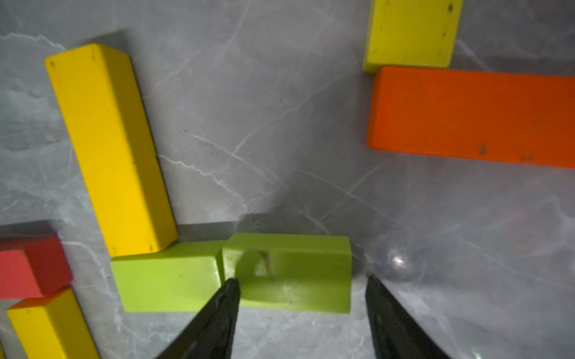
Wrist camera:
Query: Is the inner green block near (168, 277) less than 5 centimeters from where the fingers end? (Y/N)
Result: N
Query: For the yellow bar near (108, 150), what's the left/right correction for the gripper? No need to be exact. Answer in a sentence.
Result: The side-to-side move that centers the gripper on the yellow bar near (108, 150) is 9 centimeters left.
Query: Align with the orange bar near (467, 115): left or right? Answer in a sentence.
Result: In the photo, the orange bar near (467, 115) is found to the right of the gripper.
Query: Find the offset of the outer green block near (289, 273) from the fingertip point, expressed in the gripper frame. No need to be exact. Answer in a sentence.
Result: The fingertips will meet the outer green block near (289, 273) after a gripper-frame move of 0 centimeters left, 1 centimeter up and 0 centimeters forward.
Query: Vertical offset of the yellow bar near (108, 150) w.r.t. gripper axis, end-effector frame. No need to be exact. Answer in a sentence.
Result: The up/down move of the end effector in its own frame that lines it up with the yellow bar near (108, 150) is 6 centimeters up.
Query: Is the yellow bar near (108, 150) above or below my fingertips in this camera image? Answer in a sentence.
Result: In the camera image, the yellow bar near (108, 150) is above the fingertips.
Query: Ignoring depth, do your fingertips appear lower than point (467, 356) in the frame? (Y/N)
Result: N.
